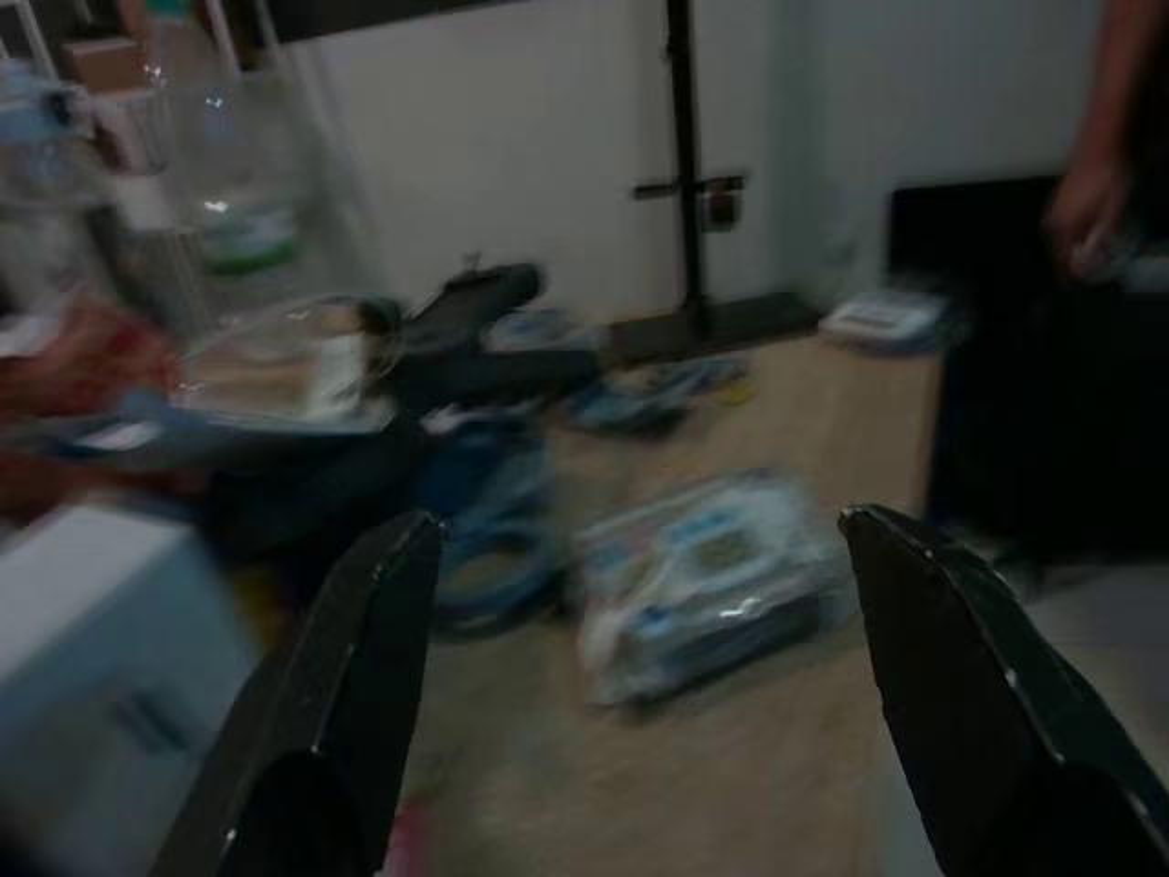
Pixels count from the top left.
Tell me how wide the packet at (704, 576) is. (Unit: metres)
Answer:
~0.071 metres.
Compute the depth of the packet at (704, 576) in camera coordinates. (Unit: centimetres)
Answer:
~28.0 centimetres.
